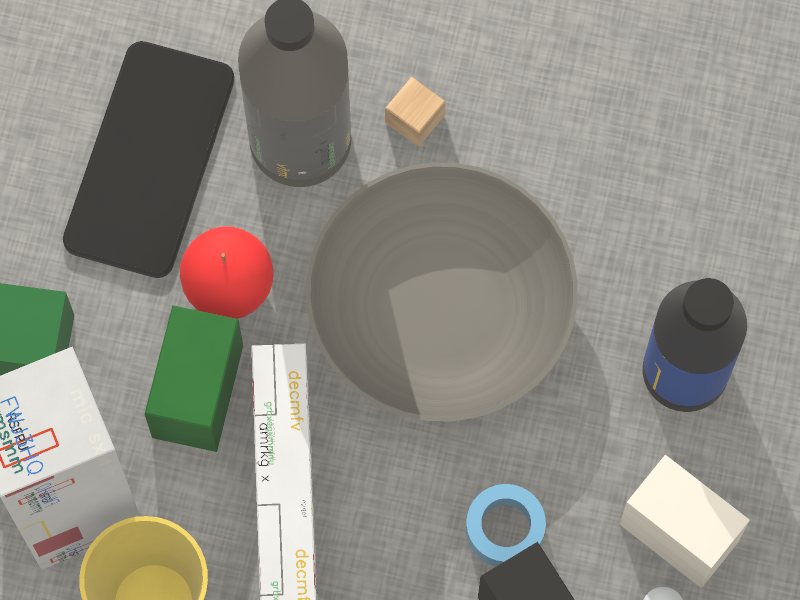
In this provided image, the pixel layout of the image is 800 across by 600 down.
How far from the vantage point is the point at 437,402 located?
1.879 m

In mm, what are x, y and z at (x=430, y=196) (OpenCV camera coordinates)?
(20, -69, 1920)

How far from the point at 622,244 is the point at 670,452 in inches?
5.74

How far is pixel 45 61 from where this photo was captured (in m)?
1.969

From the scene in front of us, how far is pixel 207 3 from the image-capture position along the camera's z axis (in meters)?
1.982

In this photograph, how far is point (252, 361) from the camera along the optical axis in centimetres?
185.9

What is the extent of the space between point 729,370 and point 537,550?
170 millimetres

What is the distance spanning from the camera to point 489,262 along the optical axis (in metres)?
1.922

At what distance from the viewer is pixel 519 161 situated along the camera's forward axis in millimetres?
1948

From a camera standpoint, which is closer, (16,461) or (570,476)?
(16,461)

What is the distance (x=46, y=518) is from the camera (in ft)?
5.755

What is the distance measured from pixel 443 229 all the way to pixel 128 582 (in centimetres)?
31.4

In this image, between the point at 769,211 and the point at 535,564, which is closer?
the point at 535,564

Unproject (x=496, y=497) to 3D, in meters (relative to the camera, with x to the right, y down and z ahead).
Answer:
(0.062, 0.127, 1.859)

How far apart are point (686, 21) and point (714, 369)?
29.2 centimetres

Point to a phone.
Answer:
(149, 159)

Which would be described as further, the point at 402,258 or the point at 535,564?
the point at 402,258

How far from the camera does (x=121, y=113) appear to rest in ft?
6.394

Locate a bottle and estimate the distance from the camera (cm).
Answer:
(694,345), 178.2 cm
